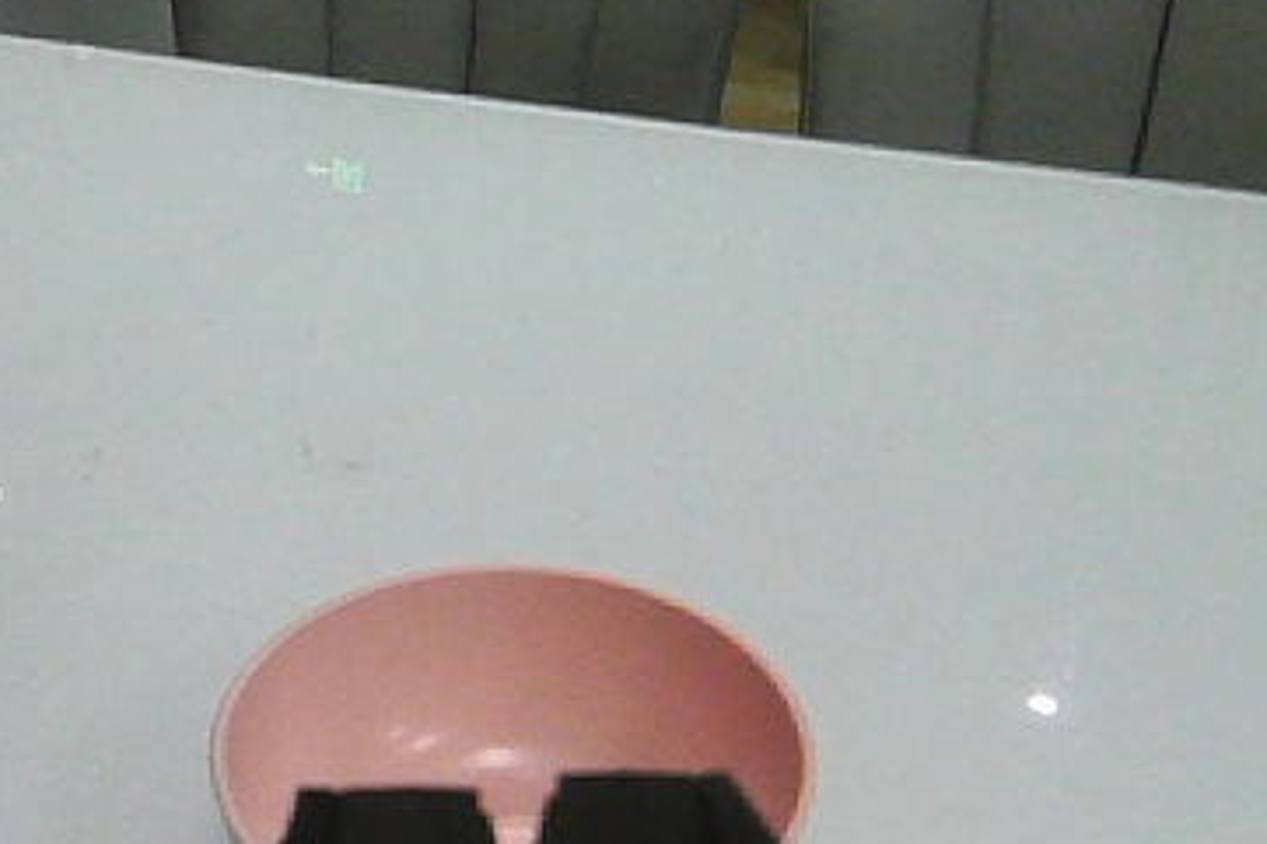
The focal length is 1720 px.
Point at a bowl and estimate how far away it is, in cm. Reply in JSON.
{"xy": [498, 681], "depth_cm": 44.0}
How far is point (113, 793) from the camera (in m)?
0.45
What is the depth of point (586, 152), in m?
0.88
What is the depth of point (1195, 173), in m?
1.22
